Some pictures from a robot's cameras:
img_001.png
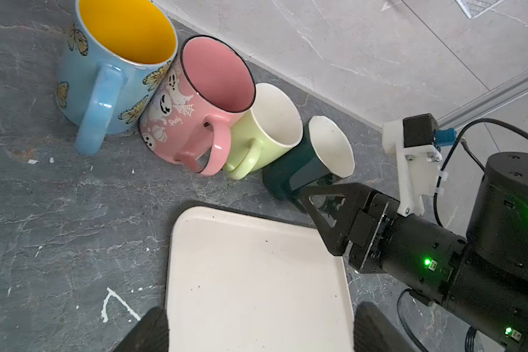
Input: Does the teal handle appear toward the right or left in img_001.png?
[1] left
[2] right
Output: 1
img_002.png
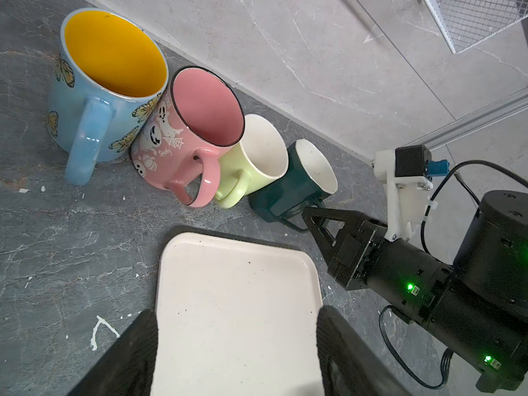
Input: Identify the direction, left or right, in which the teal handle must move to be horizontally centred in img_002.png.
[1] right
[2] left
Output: 1
